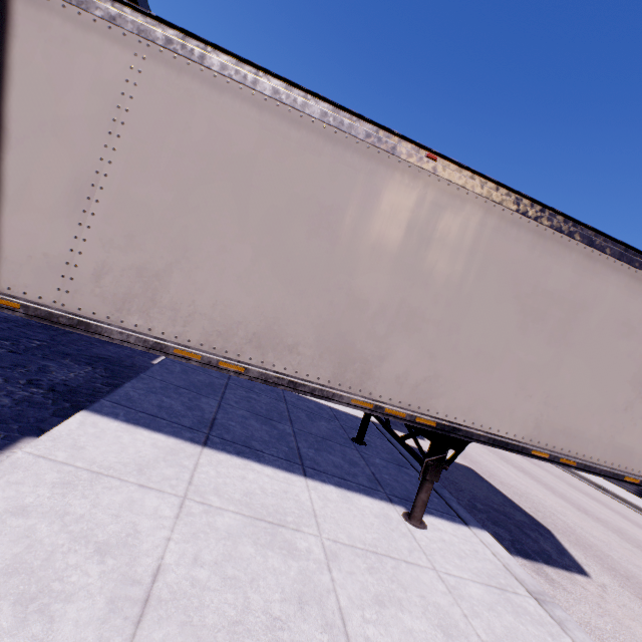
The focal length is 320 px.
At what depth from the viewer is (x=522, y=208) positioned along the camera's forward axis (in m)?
3.64

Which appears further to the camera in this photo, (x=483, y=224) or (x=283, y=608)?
(x=483, y=224)

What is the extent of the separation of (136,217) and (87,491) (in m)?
2.23

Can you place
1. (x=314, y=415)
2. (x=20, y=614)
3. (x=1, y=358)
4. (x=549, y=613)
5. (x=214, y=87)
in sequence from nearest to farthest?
1. (x=20, y=614)
2. (x=214, y=87)
3. (x=549, y=613)
4. (x=1, y=358)
5. (x=314, y=415)

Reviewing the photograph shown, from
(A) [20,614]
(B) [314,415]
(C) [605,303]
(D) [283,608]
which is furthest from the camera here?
(B) [314,415]

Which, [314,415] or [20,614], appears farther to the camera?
[314,415]

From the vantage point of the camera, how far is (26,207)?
2.73 meters

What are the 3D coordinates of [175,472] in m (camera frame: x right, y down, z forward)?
(-1.32, 1.37, 2.89)

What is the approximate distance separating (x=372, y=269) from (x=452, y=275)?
3.06 ft

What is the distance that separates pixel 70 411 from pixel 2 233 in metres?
2.39

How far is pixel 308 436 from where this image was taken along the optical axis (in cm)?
525

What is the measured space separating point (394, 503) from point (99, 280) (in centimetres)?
425

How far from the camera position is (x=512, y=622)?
9.39ft

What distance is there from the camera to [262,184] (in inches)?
122

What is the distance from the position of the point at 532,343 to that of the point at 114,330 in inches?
176

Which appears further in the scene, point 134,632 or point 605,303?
point 605,303

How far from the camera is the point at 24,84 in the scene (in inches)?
105

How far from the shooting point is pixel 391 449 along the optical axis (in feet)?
21.5

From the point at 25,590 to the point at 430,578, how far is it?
304cm

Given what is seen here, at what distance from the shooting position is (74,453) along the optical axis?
102 inches

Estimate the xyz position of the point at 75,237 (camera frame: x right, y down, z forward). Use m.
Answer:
(-2.15, -0.74, 2.82)

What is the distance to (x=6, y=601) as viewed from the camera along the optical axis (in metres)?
1.48

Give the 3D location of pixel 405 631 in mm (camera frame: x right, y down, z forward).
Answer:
(600, 2197, 2271)
